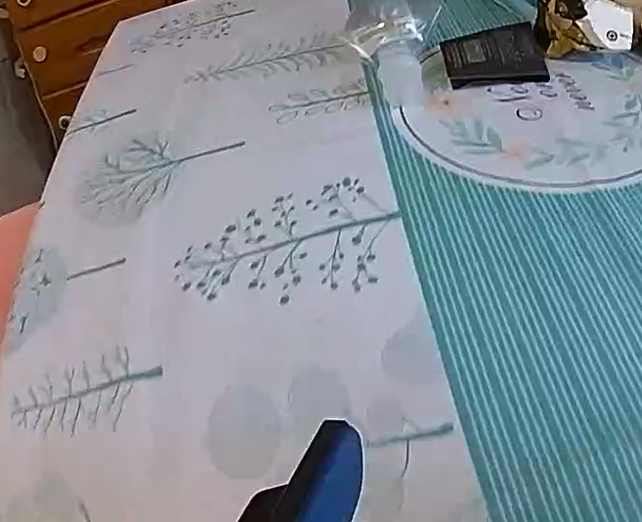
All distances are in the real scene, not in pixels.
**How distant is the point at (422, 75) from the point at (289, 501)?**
38.5 centimeters

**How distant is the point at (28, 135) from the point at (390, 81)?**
122.0 centimeters

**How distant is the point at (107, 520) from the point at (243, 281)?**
14.1 centimeters

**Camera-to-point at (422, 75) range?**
42.8 centimeters

